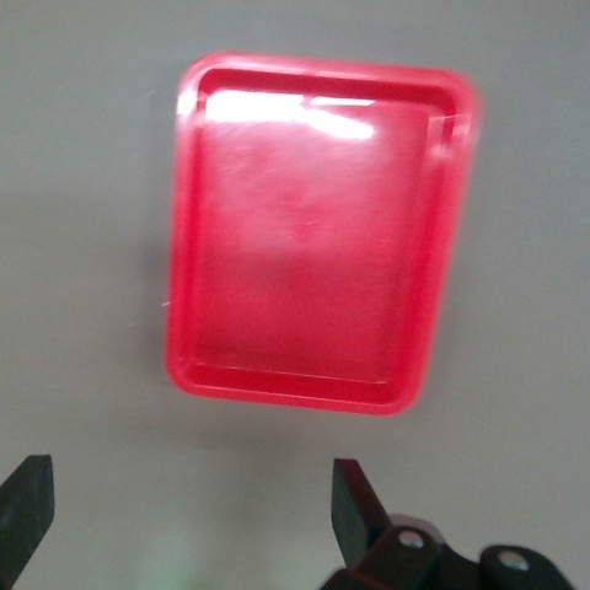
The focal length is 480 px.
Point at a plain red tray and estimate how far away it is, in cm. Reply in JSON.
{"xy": [320, 171], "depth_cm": 46.1}
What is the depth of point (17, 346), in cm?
53.4
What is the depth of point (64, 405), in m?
0.55
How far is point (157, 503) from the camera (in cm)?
57.5
